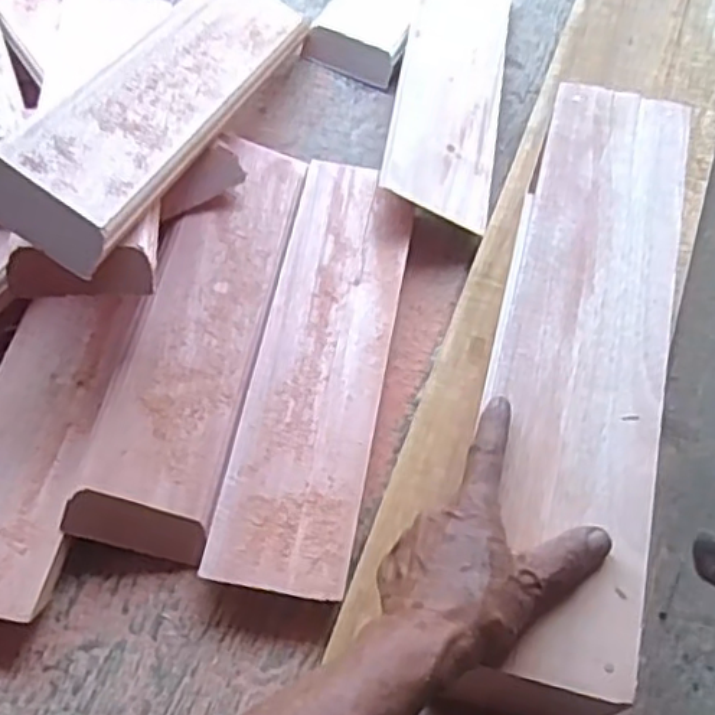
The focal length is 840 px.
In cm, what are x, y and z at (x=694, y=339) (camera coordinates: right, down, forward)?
(31.4, -1.7, 78.3)

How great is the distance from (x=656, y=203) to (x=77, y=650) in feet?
1.805

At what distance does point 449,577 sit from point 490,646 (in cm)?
4.1

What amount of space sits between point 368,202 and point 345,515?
0.316 m

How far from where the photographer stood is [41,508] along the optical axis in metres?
0.648

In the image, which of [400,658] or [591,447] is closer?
[400,658]

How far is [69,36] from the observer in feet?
2.662

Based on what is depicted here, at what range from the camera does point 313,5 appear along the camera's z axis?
0.998 m

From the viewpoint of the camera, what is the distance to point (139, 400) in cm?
67.7

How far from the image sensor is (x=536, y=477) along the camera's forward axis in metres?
0.520

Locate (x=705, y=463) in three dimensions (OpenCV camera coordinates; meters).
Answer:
(0.298, 0.091, 0.717)

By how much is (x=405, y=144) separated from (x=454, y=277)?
13.5cm

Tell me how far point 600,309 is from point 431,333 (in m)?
0.215

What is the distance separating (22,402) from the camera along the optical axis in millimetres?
704

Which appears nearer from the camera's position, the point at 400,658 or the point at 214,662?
the point at 400,658

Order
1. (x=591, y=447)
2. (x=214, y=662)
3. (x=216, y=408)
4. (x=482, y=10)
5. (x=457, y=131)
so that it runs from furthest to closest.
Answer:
(x=482, y=10) → (x=457, y=131) → (x=216, y=408) → (x=214, y=662) → (x=591, y=447)

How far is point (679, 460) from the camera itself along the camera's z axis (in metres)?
0.719

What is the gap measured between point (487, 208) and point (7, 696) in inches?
23.04

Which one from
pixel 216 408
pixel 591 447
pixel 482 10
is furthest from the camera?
pixel 482 10

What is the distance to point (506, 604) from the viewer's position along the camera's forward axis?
0.442m

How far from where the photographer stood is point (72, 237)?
608mm

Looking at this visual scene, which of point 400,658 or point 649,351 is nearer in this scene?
point 400,658

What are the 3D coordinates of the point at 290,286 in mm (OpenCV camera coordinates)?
(-61, -64, 762)
